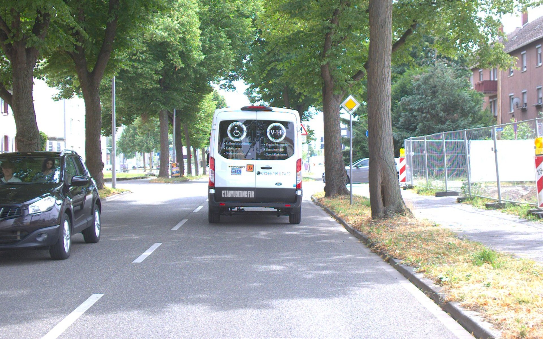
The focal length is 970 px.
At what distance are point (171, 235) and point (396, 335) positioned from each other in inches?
406

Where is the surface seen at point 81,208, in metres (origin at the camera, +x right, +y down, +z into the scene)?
(-2.85, 0.64, 14.67)

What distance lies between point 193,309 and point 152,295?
967mm

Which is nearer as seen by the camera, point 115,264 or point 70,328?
point 70,328

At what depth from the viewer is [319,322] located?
8.79 meters

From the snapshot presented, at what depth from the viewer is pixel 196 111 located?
71.6 meters

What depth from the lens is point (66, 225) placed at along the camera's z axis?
45.9ft

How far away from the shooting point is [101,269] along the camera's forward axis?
12.8 metres

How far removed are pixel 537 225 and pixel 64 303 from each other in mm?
10775

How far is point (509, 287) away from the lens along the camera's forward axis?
391 inches

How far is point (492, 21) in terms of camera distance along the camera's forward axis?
29777mm

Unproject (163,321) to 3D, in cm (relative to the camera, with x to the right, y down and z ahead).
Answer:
(-96, 139, 872)

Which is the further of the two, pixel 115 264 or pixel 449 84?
pixel 449 84

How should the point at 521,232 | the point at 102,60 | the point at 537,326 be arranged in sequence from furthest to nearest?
the point at 102,60, the point at 521,232, the point at 537,326

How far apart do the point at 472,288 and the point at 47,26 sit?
59.7 feet

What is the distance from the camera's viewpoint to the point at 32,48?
82.3ft

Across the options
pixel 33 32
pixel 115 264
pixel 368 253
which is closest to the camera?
pixel 115 264

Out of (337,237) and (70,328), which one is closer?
(70,328)

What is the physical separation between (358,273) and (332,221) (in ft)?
33.1

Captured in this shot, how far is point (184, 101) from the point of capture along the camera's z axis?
60.0 metres

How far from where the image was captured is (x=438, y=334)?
8.23m

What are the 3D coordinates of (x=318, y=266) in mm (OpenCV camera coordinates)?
(662, 1362, 13235)

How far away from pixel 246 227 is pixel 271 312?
10.7m
